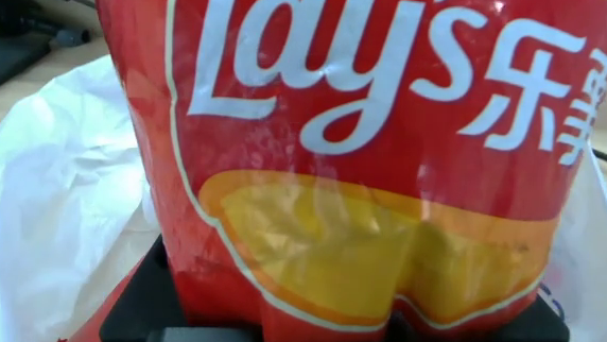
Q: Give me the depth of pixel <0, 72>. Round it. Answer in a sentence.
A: From the lens, pixel <0, 72> is about 34 cm away.
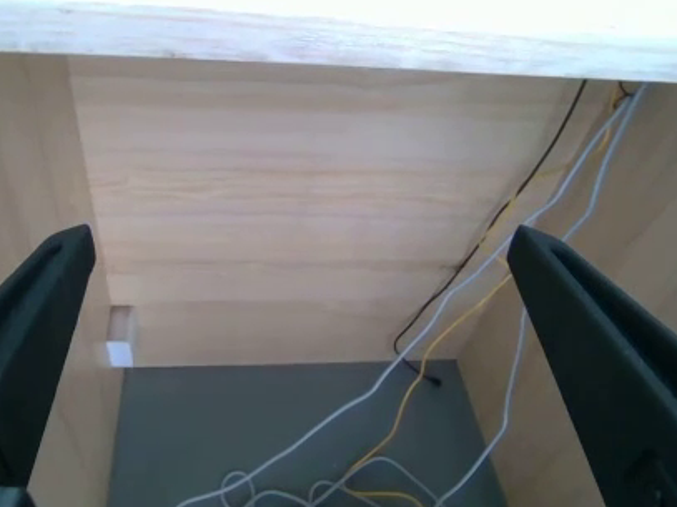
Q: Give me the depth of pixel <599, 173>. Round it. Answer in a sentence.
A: From the lens, pixel <599, 173> is about 80 cm away.
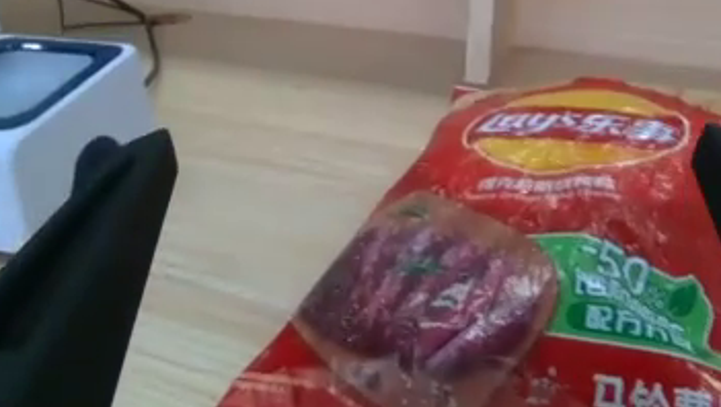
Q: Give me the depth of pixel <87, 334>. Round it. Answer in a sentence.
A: From the lens, pixel <87, 334> is about 9 cm away.
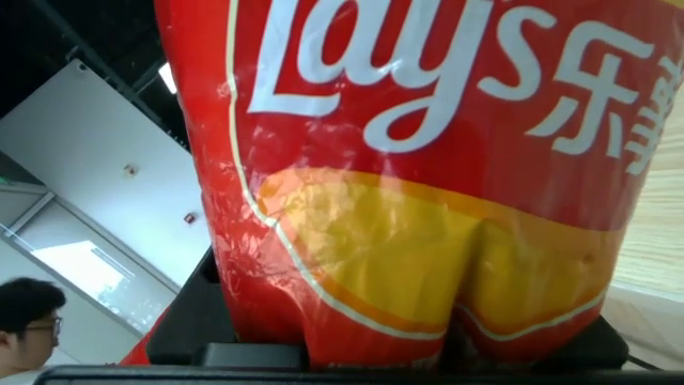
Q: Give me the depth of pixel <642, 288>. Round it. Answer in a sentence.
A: From the lens, pixel <642, 288> is about 21 cm away.
